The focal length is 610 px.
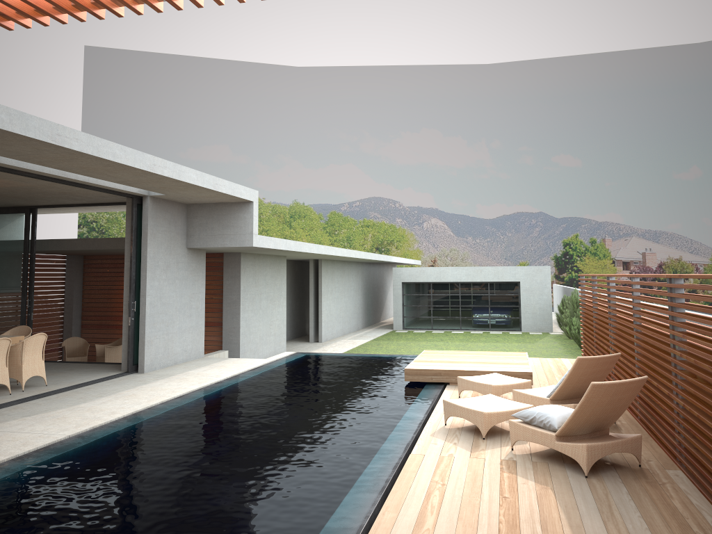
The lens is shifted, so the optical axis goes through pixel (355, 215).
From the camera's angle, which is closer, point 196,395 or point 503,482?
point 503,482

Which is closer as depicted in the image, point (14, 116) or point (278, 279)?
point (14, 116)

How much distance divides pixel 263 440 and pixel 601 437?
3.42 m

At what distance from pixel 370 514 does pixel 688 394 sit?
2933mm

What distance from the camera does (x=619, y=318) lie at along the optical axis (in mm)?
8347

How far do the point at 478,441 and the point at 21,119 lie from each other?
593 centimetres

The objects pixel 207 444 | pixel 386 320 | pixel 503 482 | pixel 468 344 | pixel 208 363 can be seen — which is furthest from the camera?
pixel 386 320

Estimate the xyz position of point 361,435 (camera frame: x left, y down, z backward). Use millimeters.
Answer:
(-65, 2434, -6792)

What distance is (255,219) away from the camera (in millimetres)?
12621

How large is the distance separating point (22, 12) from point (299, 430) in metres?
5.34

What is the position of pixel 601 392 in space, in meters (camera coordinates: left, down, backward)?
(-2.14, 1.54, -5.35)

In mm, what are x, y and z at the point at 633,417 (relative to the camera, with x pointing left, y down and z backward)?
(-3384, 2468, -7504)

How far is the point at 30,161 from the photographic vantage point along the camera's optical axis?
8065mm

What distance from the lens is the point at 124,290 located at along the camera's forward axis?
11.5 m

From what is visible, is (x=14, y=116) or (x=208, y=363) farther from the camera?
(x=208, y=363)

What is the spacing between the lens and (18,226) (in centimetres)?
1308

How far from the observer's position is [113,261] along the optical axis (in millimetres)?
16676

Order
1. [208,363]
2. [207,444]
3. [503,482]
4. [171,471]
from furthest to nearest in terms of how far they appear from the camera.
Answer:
[208,363] → [207,444] → [171,471] → [503,482]

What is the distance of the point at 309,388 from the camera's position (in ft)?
31.7

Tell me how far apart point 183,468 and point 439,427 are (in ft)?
9.53

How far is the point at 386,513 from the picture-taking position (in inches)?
179

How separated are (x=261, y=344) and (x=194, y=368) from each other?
484cm

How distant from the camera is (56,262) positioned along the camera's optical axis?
1649 centimetres
